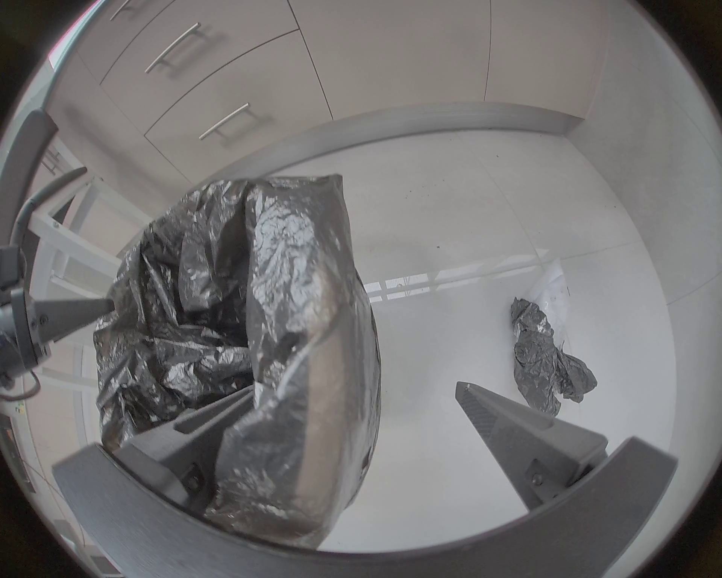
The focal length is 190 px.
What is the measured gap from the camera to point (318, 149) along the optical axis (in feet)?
1.577

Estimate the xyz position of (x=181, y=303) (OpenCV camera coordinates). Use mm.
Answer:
(-127, 10, 107)

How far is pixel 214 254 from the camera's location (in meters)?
0.099

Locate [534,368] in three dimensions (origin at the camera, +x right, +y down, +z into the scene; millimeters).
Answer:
(199, 90, 168)

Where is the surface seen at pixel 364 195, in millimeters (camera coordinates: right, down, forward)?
(7, -206, 401)

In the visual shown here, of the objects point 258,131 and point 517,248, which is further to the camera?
point 258,131

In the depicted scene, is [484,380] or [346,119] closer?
[484,380]

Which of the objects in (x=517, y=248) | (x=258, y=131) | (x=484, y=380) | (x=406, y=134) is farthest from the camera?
(x=406, y=134)

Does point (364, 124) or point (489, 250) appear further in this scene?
point (364, 124)

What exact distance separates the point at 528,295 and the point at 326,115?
550 millimetres

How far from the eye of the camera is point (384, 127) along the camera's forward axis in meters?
0.430

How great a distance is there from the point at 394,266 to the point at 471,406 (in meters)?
0.269

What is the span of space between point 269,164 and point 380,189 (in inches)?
14.42

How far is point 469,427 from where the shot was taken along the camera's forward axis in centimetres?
21.8

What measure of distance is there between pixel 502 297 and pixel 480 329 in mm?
68

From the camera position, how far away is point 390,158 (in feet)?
1.417

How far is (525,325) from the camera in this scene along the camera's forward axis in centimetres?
21.1

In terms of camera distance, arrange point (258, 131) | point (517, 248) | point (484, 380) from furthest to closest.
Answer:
point (258, 131)
point (517, 248)
point (484, 380)

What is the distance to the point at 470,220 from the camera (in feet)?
1.078

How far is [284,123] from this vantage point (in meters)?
0.352

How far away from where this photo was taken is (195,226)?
97 millimetres

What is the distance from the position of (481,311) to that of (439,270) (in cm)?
9.3

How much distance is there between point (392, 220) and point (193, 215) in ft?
1.069
